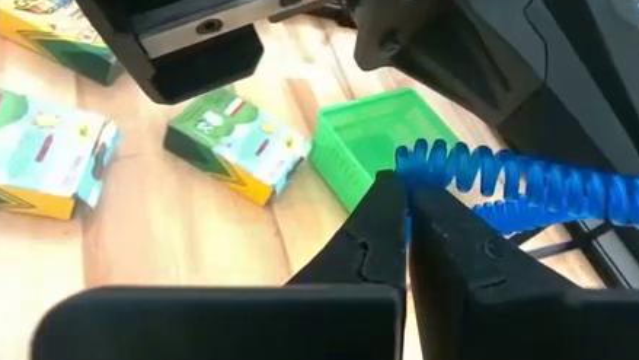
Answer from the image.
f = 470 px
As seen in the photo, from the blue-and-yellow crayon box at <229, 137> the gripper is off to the right.
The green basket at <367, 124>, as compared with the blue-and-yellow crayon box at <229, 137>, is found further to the right in the image.
